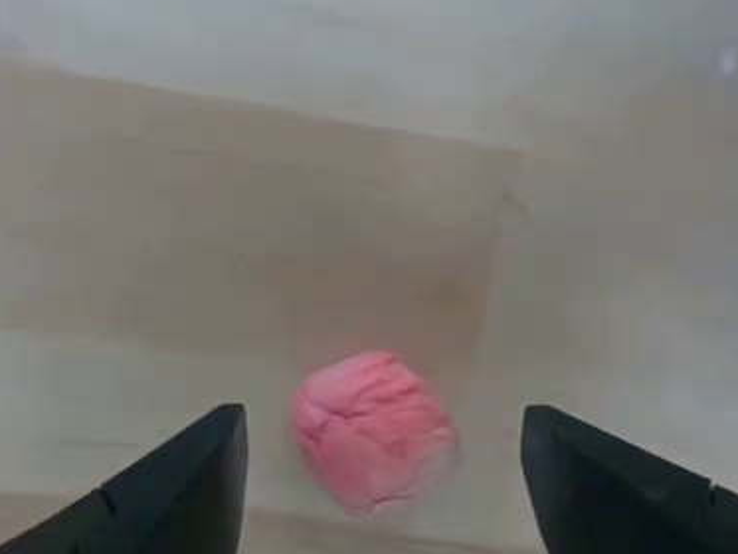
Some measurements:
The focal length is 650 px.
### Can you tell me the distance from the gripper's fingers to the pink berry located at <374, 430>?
I estimate 0.016 m.

